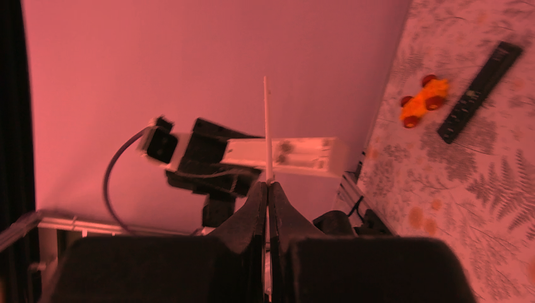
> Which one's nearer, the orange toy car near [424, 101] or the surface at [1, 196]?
The nearer one is the orange toy car near [424, 101].
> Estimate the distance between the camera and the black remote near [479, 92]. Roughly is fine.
The camera is 38 centimeters from the black remote near [479, 92].
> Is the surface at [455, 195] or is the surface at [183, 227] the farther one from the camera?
The surface at [183, 227], I'd say.
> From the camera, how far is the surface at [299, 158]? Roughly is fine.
23 centimeters, roughly.
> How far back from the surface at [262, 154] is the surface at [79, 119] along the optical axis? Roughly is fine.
by 49 centimeters
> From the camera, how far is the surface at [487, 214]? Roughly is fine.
It's roughly 36 centimeters from the lens.
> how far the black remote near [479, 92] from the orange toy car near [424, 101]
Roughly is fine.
10 centimeters or so.
